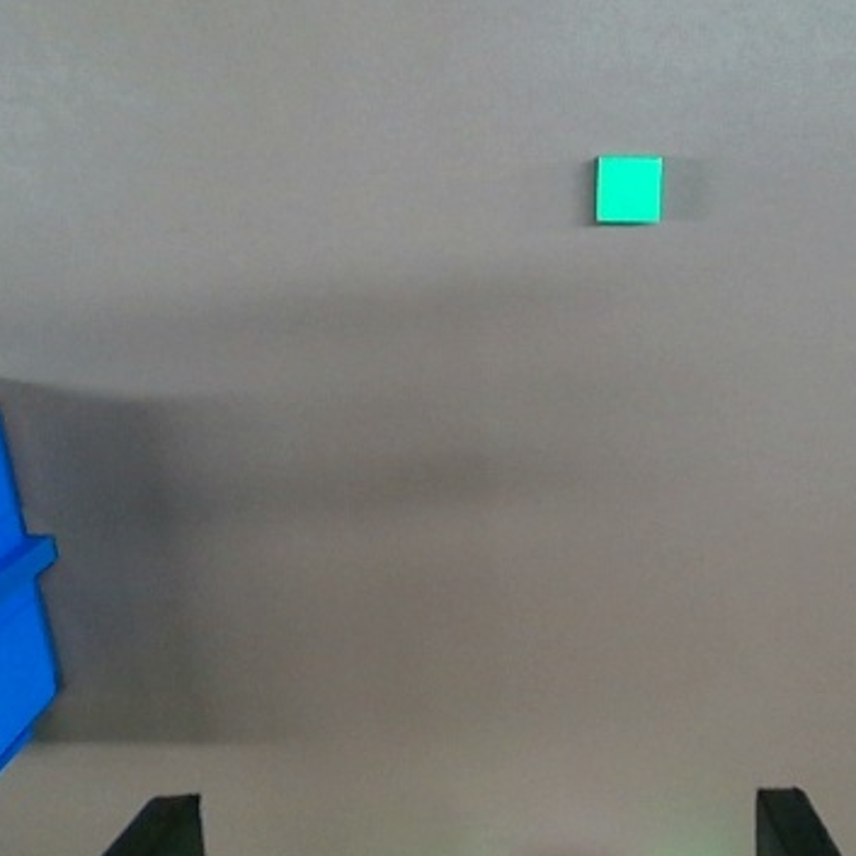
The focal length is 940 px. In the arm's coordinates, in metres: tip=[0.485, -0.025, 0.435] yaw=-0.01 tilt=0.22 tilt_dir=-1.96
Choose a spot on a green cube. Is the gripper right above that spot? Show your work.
Green cube: at (626, 175)
Where the gripper would land: (577, 334)
Gap right in the picture ≈ 0.029 m
Gap up in the picture ≈ 0.094 m
Picture right, in the arm's axes = (cos(yaw), sin(yaw)) = (cos(-0.01), sin(-0.01)) = (1.000, -0.010)
Picture up, in the arm's axes = (-sin(yaw), cos(yaw)) = (0.010, 1.000)
Move = gap right * picture right + gap up * picture up = 0.029 * (1.000, -0.010) + 0.094 * (0.010, 1.000) = (0.030, 0.094) m
Target = tip + move = (0.485, -0.025) + (0.030, 0.094) = (0.515, 0.069) m
Length of the move = sqrt(0.030^2 + 0.094^2) = 0.099 m
Lined up (within 0.02 m)? 0.099 >= 0.02, so no
